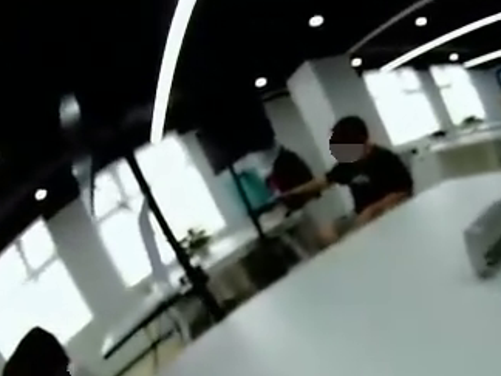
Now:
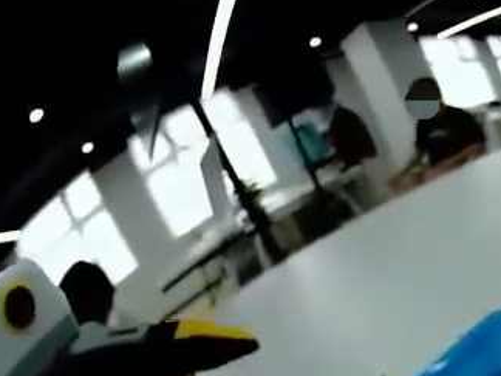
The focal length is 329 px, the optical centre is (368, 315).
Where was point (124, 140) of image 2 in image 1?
[76, 186]
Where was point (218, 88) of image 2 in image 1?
[167, 132]
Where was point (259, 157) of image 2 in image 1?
[206, 202]
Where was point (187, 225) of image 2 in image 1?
[138, 275]
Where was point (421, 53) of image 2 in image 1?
[364, 88]
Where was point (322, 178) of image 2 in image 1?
[265, 225]
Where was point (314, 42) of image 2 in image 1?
[260, 82]
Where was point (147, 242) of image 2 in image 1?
[101, 292]
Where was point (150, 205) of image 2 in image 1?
[103, 253]
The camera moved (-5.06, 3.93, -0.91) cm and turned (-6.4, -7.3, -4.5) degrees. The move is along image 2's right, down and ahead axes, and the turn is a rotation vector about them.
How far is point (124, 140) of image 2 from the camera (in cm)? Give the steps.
Match in image 1: (76, 186)
Lens distortion: too large to triangulate
Depth ~ 274.1 cm
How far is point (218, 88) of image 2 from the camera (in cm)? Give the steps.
Match in image 1: (167, 132)
Lens distortion: too large to triangulate
Depth ~ 309.7 cm
